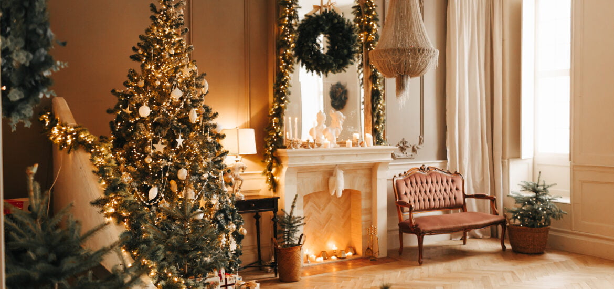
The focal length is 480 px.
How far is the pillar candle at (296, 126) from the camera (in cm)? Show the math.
Endpoints: (296, 117), (296, 139)
Actual size ≈ 26.5 cm
Size in the image = 139 - 117 = 22 px
Depth = focal length · actual size / size in the image = 480 · 26.5 / 22 = 578.2 cm
